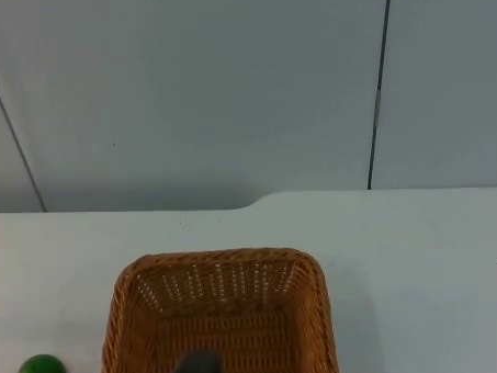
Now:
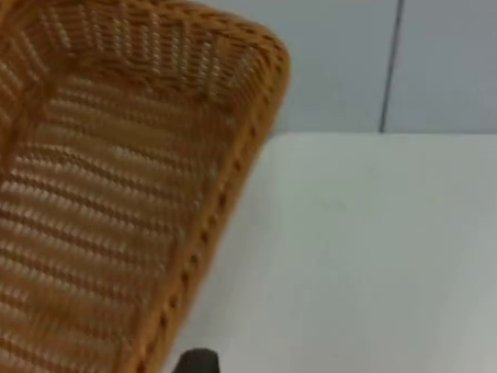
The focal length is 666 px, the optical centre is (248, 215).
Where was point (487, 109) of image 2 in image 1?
[471, 168]
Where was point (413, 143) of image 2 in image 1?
[400, 203]
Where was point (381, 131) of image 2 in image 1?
[368, 189]
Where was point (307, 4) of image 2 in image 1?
[290, 77]
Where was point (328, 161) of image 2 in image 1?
[318, 224]
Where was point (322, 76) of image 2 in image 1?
[308, 142]
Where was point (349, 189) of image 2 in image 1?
[340, 251]
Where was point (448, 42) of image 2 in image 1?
[427, 106]
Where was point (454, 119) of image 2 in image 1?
[439, 178]
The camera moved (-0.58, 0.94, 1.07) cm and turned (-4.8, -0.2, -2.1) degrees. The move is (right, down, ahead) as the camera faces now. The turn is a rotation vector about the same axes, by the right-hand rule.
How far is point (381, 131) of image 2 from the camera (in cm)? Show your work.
Same point in image 1: (368, 189)
Lens distortion: small
With the camera's turn undone = (368, 189) rotated by (4.8, 0.2, 2.1) degrees = (373, 137)
Disparity in x = 373 - 381 = -8 px, too small to triangulate
Depth by eye ≈ 77.1 cm
